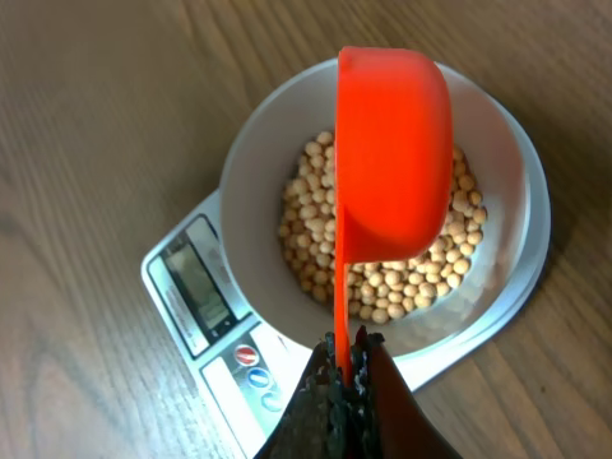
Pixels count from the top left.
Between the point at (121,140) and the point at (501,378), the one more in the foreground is the point at (501,378).
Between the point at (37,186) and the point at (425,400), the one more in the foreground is the point at (425,400).
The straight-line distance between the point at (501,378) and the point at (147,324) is 214 millimetres.
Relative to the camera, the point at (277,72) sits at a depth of 270 millimetres.
